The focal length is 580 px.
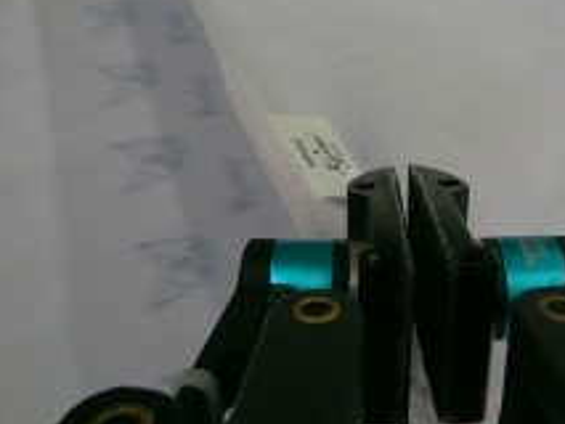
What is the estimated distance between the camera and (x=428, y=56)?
25.5cm

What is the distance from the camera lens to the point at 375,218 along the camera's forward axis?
0.296ft

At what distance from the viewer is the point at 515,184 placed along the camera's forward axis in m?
0.212

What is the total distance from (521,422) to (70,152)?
0.706ft

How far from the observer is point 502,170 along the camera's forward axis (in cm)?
21.7

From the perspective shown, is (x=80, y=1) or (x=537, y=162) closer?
(x=537, y=162)

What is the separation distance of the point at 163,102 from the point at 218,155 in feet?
0.140

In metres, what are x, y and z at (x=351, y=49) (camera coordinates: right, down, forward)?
(0.032, -0.073, 0.256)

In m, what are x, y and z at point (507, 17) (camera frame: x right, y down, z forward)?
(0.111, -0.096, 0.271)

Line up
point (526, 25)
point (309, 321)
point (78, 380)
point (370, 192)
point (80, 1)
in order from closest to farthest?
point (309, 321), point (370, 192), point (78, 380), point (526, 25), point (80, 1)

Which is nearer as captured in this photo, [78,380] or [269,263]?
[269,263]

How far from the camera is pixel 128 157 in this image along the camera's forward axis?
0.782 feet

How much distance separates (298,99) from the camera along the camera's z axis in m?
0.244

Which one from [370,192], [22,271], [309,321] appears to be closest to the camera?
[309,321]

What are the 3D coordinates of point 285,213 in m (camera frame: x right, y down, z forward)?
(0.002, 0.000, 0.214)

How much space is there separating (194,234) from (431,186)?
129mm

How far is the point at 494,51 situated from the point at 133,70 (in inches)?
6.57

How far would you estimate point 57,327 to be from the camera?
197 millimetres

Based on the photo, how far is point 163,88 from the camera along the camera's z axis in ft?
0.857

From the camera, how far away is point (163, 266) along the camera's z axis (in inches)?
8.12

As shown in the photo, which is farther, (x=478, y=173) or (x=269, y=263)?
(x=478, y=173)

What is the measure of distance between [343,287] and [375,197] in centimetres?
2.0
